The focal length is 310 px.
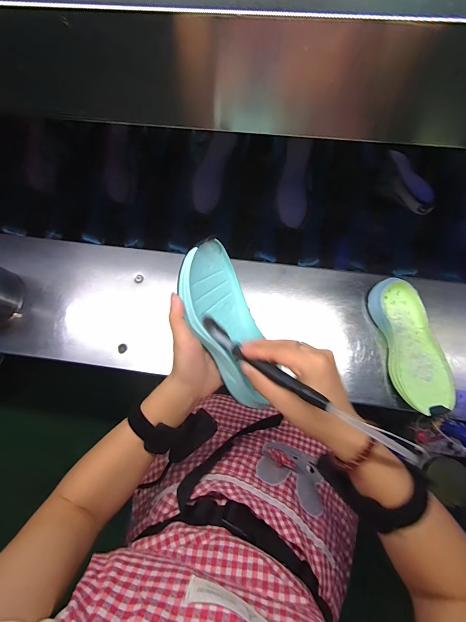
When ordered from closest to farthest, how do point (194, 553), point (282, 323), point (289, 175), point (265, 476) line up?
point (194, 553), point (265, 476), point (282, 323), point (289, 175)

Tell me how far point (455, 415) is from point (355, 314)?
23.1 cm

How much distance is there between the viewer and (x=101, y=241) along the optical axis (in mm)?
699

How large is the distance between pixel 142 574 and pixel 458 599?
251 mm

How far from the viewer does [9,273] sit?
0.61 meters

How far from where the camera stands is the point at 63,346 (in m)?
0.59

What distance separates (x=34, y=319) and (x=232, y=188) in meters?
0.48

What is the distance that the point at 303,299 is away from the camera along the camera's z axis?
0.58 metres

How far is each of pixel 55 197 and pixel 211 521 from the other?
28.06 inches

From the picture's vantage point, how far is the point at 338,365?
1.799ft

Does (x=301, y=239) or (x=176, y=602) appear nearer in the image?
(x=176, y=602)

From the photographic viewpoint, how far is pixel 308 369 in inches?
10.41

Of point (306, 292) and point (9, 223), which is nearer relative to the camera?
point (306, 292)

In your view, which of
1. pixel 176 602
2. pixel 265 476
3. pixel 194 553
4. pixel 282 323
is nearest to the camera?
pixel 176 602

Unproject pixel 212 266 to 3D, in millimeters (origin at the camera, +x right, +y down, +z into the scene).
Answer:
(-24, -53, 370)

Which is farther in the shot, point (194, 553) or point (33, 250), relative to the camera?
point (33, 250)

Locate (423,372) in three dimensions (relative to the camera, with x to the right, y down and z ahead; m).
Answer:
(0.320, 0.103, 0.521)

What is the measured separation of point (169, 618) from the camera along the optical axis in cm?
20.7

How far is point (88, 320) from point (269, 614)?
0.52 m

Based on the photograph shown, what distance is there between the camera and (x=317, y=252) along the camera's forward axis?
0.68 meters

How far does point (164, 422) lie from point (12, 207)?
66.3 centimetres

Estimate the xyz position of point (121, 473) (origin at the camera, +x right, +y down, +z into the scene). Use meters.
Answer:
(-0.121, 0.177, 0.339)

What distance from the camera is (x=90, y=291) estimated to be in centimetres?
61.2
